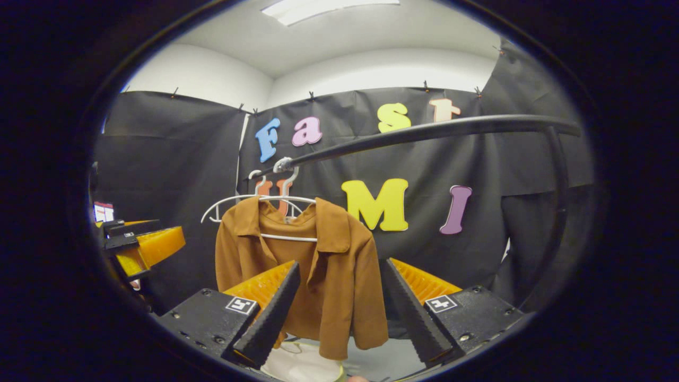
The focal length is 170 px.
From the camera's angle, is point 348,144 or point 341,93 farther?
point 341,93

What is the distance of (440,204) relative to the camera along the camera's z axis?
78.1 cm

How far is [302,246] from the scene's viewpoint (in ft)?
1.110

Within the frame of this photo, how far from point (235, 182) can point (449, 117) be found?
5.106ft

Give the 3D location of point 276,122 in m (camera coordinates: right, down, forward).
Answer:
(-0.464, -0.595, 1.057)

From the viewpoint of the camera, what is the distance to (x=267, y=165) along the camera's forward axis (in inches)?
40.71

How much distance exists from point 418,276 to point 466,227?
89.9 cm

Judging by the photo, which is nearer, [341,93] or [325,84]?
[341,93]

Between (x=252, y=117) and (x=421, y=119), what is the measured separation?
1.293 meters

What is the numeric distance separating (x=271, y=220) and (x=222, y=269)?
8.88 inches

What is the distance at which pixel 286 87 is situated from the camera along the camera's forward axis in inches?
60.89

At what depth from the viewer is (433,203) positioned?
791 millimetres

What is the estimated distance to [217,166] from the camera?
0.961m

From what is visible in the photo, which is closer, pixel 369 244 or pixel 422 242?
pixel 369 244

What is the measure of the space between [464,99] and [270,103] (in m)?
1.931

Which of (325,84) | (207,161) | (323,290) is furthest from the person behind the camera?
(325,84)

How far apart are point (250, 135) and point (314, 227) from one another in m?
1.178

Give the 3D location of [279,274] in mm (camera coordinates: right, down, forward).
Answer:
(-52, 76, 122)

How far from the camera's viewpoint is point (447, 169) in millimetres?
784

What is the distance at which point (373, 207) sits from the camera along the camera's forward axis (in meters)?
0.862

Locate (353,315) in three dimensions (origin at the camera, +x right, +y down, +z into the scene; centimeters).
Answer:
(2.9, 31.7, 29.8)

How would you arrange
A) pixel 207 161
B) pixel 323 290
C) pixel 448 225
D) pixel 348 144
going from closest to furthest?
1. pixel 348 144
2. pixel 323 290
3. pixel 448 225
4. pixel 207 161

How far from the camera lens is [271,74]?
1603 millimetres
